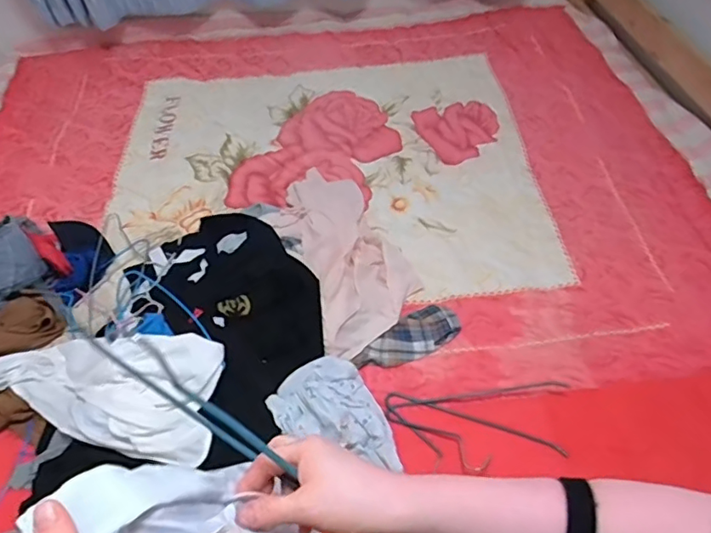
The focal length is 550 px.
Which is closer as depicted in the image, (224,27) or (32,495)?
(32,495)

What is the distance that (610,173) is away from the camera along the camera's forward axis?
1.459 metres

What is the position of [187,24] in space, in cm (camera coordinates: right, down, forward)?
(-58.1, -83.8, 187.6)

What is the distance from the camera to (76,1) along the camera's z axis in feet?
5.338

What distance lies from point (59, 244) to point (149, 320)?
14.03 inches

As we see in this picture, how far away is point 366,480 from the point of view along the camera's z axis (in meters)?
0.395

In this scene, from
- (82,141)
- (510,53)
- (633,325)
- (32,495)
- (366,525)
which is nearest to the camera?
(366,525)

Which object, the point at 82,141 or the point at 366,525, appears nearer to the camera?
the point at 366,525

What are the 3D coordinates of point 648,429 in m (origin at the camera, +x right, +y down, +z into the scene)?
(0.538, 0.300, 1.026)

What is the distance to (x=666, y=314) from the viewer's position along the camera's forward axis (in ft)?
3.921

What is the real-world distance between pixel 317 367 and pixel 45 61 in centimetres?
143.7

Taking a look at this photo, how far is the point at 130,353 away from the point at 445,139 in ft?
3.406

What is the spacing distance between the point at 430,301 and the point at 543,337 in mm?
251

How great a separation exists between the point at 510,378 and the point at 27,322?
0.989 meters

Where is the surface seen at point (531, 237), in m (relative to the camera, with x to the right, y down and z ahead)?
(0.428, -0.070, 1.342)

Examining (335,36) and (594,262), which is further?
(335,36)

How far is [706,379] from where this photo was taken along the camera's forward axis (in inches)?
43.42

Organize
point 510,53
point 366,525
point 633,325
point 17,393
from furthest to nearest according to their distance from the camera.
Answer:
point 510,53 > point 633,325 > point 17,393 > point 366,525

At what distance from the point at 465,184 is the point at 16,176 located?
1.203m

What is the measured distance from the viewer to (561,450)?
3.393 feet

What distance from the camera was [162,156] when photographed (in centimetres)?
153.0

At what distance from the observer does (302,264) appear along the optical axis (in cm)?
118.6

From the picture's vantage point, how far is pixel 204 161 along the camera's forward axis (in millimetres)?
1515
